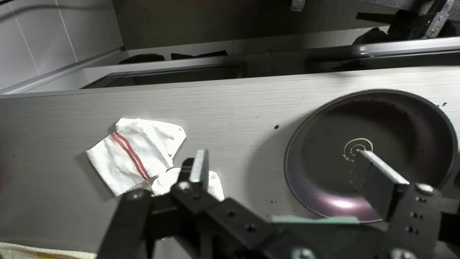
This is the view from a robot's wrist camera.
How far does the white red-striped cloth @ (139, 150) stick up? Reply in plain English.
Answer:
I'd say 4 centimetres.
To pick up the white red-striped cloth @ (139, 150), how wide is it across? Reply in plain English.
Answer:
Around 16 centimetres across.
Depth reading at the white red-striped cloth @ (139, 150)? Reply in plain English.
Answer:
It's roughly 63 centimetres from the lens.
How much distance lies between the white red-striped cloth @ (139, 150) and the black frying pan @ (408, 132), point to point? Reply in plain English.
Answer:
It comes to 59 centimetres.
